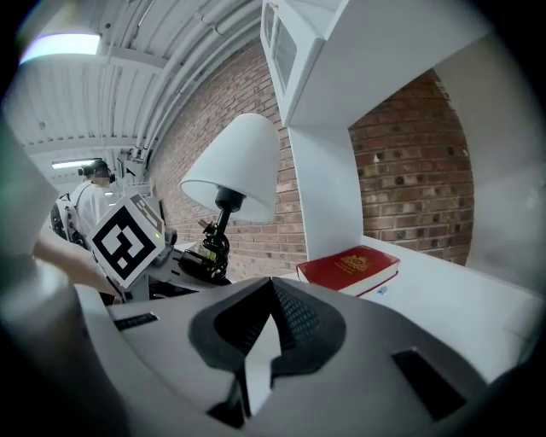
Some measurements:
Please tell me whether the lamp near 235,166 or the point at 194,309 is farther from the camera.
The lamp near 235,166
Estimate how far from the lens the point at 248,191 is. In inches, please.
~5.9 inches
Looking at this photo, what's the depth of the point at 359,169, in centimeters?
~48.3 centimeters
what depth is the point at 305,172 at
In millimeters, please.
~387 millimeters
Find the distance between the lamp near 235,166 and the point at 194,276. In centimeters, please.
~14.7 centimeters
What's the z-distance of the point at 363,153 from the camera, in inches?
~18.1 inches
